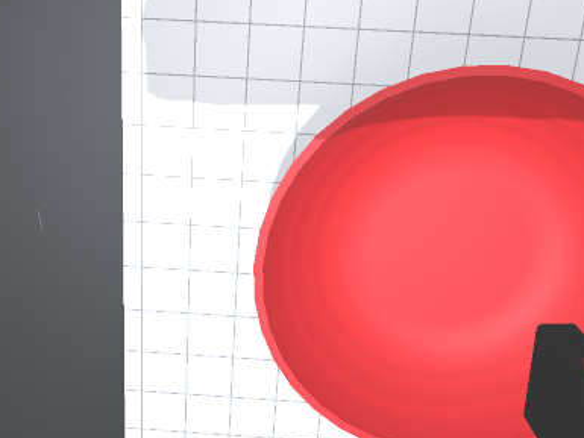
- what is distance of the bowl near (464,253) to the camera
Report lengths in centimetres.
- 27.7 cm.
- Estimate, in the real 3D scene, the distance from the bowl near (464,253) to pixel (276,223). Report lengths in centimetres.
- 7.4 cm.
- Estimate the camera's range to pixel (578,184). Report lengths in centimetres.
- 26.3 cm.
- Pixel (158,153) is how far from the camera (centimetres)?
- 26.7 cm.
